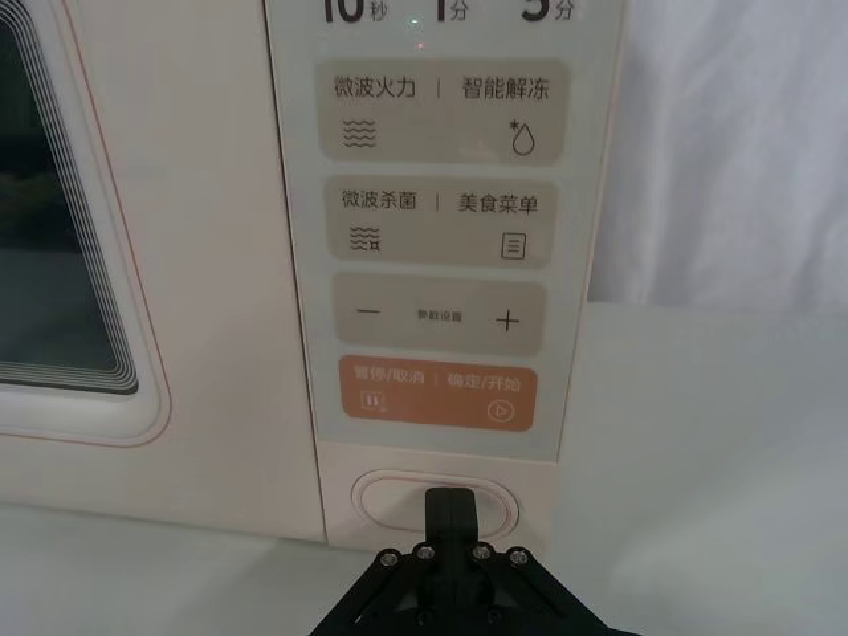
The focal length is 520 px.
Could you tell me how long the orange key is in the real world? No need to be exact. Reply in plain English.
Measured end to end, the orange key is approximately 6 cm.
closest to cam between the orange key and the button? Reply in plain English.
Comparing how far the orange key and the button are from the camera, the nearer is the orange key.
